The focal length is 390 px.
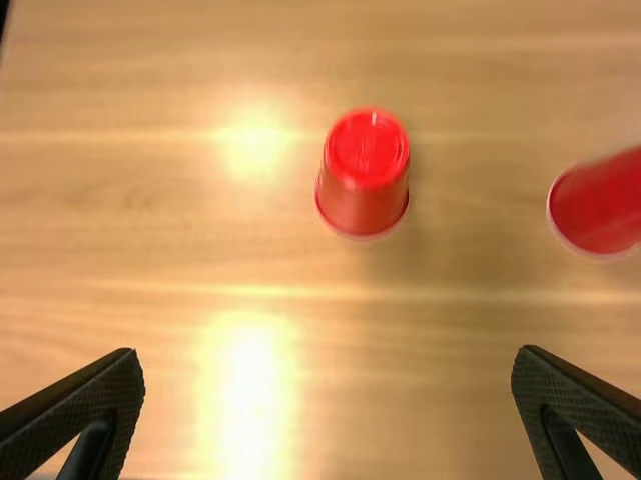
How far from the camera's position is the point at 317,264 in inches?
15.13

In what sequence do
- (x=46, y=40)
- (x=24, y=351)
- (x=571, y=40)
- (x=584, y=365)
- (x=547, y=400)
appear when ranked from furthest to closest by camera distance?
(x=46, y=40), (x=571, y=40), (x=24, y=351), (x=584, y=365), (x=547, y=400)

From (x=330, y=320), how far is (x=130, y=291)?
20.0 cm

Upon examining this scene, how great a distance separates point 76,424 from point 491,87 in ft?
1.48

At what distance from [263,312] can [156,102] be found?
258 mm

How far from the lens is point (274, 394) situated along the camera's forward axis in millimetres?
363

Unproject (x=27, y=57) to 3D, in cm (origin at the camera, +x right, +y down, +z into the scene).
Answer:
(-33.8, -20.7, 44.3)

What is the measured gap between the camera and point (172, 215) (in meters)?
0.40

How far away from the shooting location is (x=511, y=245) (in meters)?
0.38

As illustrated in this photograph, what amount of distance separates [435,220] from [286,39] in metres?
0.26

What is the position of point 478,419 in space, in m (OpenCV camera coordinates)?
(0.139, 0.164, 0.351)

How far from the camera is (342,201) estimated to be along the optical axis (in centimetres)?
32.0

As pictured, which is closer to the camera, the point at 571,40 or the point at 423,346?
the point at 423,346

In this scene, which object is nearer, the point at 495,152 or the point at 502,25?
the point at 495,152

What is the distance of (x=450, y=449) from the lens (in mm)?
347

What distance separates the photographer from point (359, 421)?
13.97 inches

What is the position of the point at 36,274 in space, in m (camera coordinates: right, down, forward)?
(-0.293, 0.037, 0.395)

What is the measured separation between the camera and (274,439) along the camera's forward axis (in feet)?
1.17

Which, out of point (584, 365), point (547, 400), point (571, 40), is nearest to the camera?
point (547, 400)

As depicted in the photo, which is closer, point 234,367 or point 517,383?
point 517,383

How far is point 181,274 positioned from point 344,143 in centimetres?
21.4

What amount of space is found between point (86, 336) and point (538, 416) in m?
0.42

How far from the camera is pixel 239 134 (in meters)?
0.41
